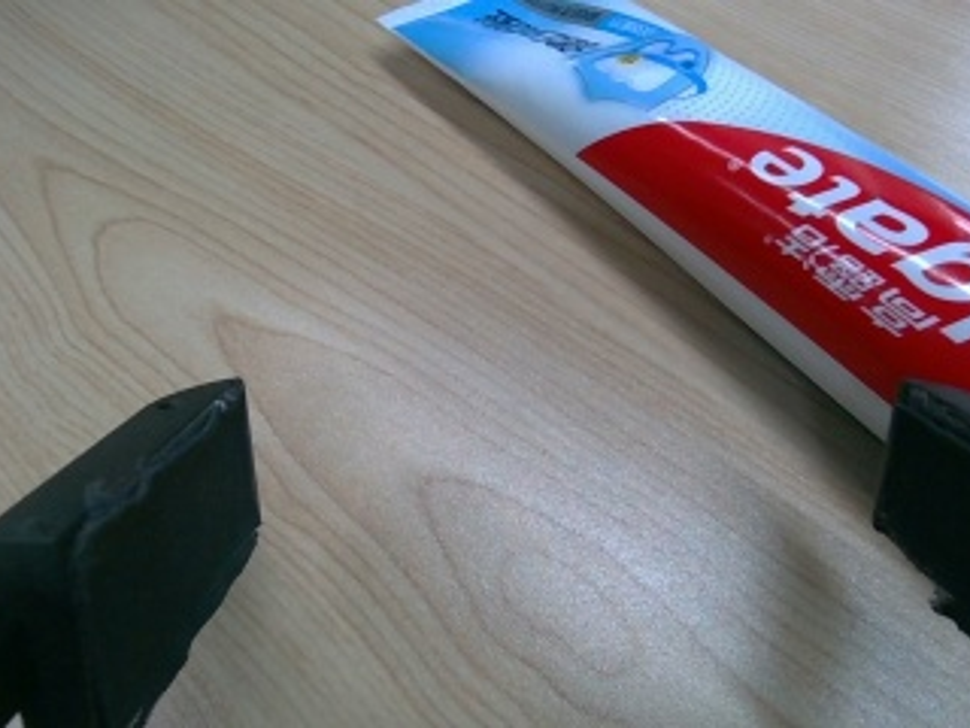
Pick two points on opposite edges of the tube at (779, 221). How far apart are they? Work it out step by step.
Actual span ≈ 3.8 cm
Edge pixels: (728, 307), (838, 125)
Apparent span = √((838 − 728)² + (307 − 125)²) = 213 px
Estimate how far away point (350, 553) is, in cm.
11.2
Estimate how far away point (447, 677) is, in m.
0.102
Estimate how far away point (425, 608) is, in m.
0.107
